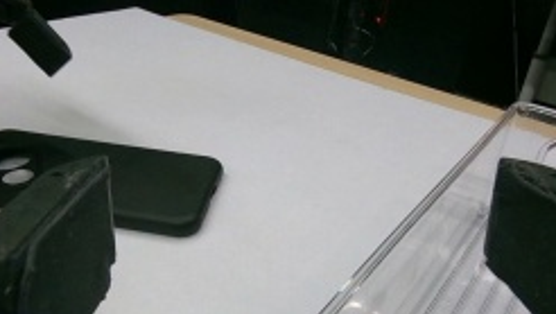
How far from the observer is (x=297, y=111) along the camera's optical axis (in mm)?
432

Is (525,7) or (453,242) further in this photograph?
(525,7)

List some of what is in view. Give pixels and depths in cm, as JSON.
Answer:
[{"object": "tray", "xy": [437, 312], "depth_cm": 24.0}, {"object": "black case", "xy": [120, 179], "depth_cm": 30.0}]

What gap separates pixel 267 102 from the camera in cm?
44.3

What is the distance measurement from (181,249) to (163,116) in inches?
6.64

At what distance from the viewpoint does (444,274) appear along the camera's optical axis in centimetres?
26.4

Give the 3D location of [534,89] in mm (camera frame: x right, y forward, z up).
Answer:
(824, 1603, 218)

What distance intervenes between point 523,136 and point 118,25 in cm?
49.3

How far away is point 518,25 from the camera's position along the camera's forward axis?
1.725 metres

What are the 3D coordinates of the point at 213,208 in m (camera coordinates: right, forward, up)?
(-0.039, 0.299, -0.032)

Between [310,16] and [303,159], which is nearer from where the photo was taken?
[303,159]

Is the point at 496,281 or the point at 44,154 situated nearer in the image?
the point at 496,281

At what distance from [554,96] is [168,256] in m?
1.662

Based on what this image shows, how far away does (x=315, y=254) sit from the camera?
27.0 centimetres

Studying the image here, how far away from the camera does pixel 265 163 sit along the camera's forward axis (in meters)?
0.351

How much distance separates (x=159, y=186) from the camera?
0.296 m

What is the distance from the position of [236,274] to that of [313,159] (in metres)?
0.134

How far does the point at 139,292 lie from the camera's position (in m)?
0.234
